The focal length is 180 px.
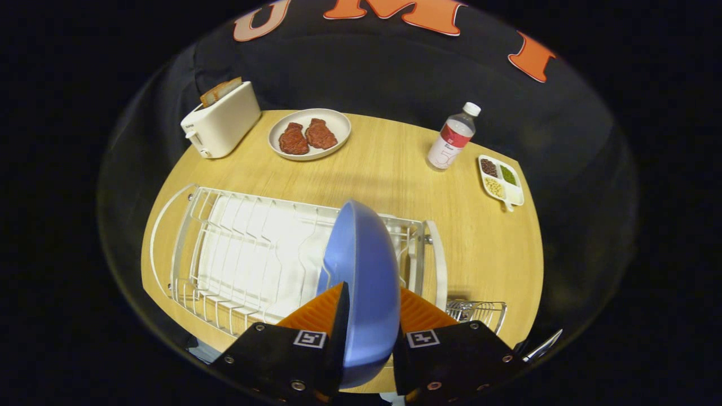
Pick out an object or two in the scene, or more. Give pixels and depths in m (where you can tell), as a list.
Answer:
- blue plate (364, 270)
- thin metal handle (543, 347)
- wooden table (395, 174): 0.357 m
- white wire dish rack (242, 254)
- white toaster (221, 121)
- water bottle (452, 138)

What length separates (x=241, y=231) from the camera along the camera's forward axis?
271mm

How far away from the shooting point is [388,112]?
0.470m

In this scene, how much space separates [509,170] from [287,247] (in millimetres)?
576

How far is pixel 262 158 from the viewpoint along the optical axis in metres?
0.348

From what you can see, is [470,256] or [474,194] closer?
[470,256]

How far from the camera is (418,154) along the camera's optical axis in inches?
15.21

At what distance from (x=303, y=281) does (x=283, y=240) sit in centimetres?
8.2

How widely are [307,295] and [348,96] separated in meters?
0.565

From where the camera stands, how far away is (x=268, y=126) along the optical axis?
39.3 cm

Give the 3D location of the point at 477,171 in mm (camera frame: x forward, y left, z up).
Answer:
(387, -272, 111)

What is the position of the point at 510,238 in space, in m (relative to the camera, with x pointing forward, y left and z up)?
(0.318, -0.322, -0.072)

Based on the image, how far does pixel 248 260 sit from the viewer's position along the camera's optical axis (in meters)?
0.252

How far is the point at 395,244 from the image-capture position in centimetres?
28.9

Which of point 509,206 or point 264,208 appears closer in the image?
point 264,208

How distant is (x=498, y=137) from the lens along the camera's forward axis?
43.3 centimetres

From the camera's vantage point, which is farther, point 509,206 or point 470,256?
point 509,206

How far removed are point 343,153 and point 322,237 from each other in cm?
20.7
